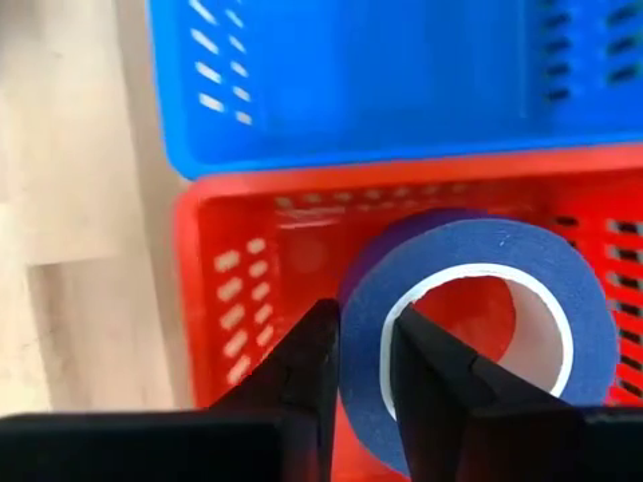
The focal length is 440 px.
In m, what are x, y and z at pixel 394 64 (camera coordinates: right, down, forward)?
(0.023, -0.056, 0.137)

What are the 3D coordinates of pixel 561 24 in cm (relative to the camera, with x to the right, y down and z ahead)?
(6.9, -6.2, 12.3)

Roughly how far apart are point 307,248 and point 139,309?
0.202 feet

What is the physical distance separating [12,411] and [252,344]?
0.332 feet

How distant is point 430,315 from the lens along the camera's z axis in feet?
0.480

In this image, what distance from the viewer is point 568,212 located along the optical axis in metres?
0.129

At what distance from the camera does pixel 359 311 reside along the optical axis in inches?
3.83

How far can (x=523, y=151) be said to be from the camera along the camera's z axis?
85mm

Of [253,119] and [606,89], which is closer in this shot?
[606,89]

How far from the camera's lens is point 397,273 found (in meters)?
0.097

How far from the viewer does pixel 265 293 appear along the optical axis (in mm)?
132

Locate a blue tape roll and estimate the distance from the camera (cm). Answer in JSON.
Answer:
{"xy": [476, 322], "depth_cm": 14.6}

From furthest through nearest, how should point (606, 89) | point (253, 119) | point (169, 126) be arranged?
point (253, 119) → point (606, 89) → point (169, 126)

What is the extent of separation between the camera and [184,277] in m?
0.090

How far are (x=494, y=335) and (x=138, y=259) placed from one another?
12.3cm

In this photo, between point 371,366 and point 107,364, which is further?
point 107,364

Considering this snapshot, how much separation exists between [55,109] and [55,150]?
0.044 ft

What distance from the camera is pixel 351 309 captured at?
0.320ft
